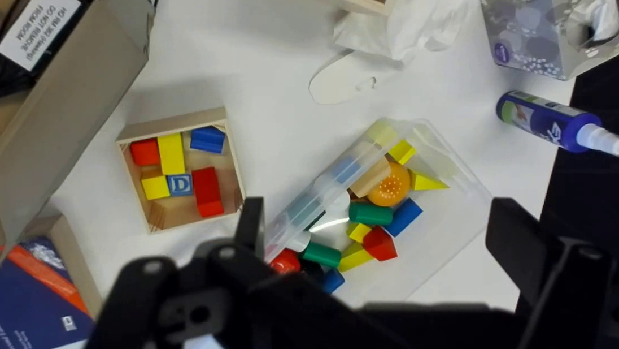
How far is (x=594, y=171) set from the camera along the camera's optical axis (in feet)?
5.724

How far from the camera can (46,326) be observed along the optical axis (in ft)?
1.783

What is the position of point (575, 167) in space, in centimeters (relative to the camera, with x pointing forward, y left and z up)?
(171.8, -107.7, 3.1)

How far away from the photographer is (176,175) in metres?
0.536

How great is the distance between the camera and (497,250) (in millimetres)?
155

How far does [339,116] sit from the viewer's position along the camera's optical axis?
0.589 metres

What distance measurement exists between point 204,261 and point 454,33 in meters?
0.527

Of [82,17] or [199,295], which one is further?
[82,17]

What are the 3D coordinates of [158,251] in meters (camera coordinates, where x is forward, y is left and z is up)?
(0.610, 0.224, -0.114)

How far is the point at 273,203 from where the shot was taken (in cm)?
61.9

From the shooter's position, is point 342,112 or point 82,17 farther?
point 342,112

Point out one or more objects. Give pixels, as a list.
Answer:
- clear plastic bin (429,242)

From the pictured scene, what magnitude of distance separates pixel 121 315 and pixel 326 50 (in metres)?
0.502

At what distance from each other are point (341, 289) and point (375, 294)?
0.057 meters

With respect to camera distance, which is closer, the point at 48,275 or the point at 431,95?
the point at 48,275

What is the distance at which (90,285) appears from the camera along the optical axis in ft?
1.924

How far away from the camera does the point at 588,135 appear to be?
0.510m

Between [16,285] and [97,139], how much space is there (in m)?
0.208
